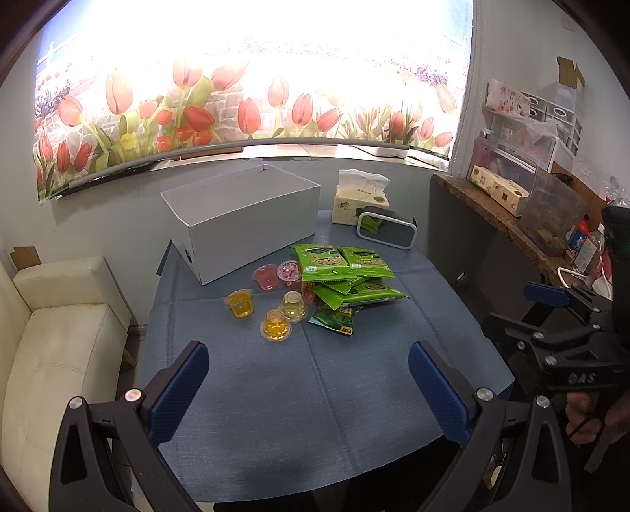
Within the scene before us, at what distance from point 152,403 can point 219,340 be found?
0.932ft

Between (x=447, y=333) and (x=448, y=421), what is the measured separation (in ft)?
1.164

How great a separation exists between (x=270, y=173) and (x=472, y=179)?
76.6cm

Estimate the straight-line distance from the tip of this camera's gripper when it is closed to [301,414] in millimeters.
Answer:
187

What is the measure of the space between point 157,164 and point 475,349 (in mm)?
908

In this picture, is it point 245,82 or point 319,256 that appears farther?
point 245,82

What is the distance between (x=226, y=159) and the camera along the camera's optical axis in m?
0.599

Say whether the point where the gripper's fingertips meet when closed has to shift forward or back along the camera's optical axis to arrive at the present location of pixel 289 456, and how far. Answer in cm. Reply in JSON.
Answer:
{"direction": "forward", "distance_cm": 8.5}

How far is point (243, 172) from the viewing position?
1.829ft

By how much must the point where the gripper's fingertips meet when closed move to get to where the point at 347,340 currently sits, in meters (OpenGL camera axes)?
(0.054, -0.066, -0.218)

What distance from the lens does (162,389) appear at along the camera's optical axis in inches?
2.68

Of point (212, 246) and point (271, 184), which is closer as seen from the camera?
point (212, 246)

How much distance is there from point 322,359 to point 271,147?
2.224 feet

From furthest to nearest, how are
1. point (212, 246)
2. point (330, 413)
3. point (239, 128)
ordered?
point (239, 128), point (212, 246), point (330, 413)

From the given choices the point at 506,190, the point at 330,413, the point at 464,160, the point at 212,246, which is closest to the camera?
the point at 330,413

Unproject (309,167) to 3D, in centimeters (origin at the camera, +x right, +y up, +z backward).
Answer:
(-0.7, 31.2, -67.5)

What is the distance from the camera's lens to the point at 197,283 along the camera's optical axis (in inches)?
16.10

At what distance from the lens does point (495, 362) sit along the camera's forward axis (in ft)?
1.036

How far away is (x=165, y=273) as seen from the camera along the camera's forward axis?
41.9 centimetres

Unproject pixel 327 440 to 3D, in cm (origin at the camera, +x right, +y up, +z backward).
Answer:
(1.9, -19.6, -23.4)

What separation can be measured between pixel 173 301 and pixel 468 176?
1.076 meters

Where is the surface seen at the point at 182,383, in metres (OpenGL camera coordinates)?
(-0.051, -0.044, -0.079)

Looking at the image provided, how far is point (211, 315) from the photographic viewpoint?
1.176ft

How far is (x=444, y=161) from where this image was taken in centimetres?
77.6

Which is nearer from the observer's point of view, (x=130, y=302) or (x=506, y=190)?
(x=506, y=190)

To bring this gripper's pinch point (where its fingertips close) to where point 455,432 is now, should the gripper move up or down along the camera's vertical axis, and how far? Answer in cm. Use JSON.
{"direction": "down", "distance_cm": 2.1}

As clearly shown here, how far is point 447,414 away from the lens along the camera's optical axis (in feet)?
0.223
